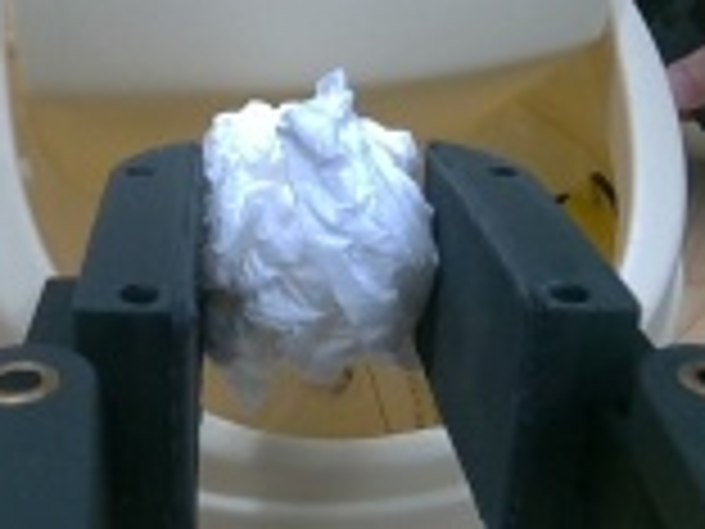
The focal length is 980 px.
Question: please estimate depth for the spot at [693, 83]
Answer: around 372 millimetres

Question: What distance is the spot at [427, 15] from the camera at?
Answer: around 137 millimetres

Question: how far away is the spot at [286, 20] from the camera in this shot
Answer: around 131 millimetres

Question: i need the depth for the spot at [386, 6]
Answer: around 134 millimetres

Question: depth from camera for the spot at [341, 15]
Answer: around 132 millimetres

